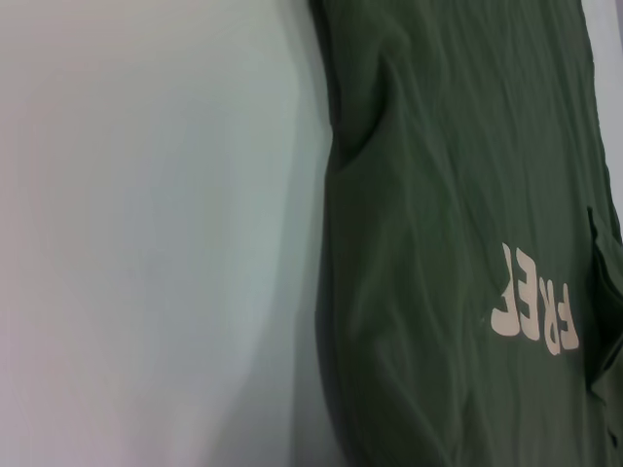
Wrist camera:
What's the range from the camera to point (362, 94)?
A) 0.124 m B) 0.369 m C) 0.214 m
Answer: C)
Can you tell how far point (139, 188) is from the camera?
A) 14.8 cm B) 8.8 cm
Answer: A)
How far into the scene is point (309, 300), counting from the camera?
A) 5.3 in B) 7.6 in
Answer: B)
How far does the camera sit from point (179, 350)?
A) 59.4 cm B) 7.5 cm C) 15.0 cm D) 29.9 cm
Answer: C)
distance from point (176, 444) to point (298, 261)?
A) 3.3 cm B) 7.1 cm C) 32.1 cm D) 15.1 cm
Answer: B)
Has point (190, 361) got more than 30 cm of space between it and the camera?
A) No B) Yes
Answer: A)
